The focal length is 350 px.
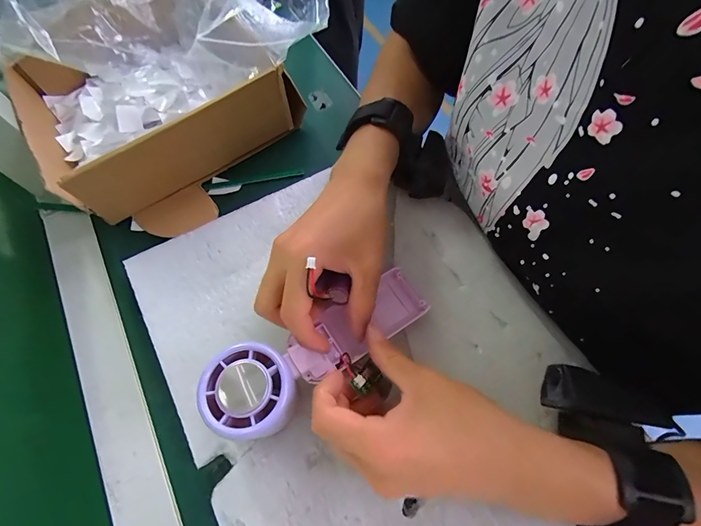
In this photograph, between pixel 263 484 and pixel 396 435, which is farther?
pixel 263 484

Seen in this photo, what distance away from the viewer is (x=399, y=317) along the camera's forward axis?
0.27m

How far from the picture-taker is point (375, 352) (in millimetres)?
236

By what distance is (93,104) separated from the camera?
13.95 inches

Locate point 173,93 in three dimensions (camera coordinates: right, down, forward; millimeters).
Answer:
(-180, -172, 359)

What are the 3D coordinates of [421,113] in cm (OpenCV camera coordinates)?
(6.9, -14.6, 34.3)

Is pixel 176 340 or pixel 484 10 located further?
pixel 176 340

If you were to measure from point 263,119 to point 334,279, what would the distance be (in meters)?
0.19

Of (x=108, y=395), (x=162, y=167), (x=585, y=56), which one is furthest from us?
(x=162, y=167)

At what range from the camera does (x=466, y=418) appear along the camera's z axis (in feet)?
0.64

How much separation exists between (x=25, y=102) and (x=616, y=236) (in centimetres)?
49.4

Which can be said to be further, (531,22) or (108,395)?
(108,395)

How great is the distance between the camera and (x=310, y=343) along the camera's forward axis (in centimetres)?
23.2

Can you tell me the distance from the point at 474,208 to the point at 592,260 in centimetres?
9.7

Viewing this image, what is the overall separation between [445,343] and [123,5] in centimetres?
40.0

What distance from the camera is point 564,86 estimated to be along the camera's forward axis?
0.20 m

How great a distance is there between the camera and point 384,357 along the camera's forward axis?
232 mm

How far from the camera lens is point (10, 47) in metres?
0.30

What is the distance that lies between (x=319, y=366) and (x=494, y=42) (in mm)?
239

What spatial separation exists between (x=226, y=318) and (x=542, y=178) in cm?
25.0

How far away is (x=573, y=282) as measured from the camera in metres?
0.23

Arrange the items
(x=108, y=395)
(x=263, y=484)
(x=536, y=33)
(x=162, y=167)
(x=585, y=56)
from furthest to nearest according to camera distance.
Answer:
(x=162, y=167) → (x=108, y=395) → (x=263, y=484) → (x=536, y=33) → (x=585, y=56)

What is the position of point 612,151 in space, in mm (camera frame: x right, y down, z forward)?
(139, -59, 188)
